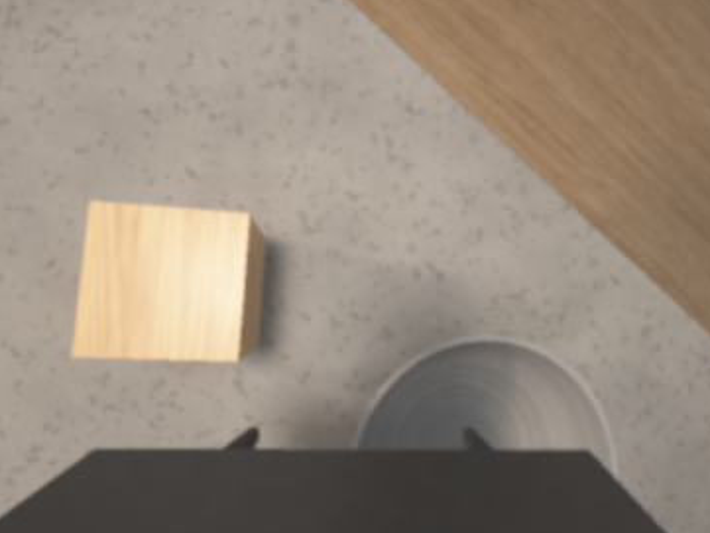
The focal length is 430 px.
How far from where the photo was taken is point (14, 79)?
0.791 ft

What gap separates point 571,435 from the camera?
0.220 metres

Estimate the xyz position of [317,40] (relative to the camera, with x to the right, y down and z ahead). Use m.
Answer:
(-0.021, -0.133, 0.258)

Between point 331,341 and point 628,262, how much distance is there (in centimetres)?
19.2

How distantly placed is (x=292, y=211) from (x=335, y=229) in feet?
0.085

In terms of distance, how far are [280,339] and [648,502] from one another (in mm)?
241

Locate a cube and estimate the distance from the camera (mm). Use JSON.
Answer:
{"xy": [170, 284], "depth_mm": 178}

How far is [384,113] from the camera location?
25.7cm

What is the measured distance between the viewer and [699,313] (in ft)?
4.163

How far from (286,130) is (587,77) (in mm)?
1414

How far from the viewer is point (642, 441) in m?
0.250

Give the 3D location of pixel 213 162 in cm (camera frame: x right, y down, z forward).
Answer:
(-7.7, -5.7, 24.5)

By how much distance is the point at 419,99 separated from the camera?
0.260 m

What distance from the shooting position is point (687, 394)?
25.5 cm

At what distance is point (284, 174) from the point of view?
248mm
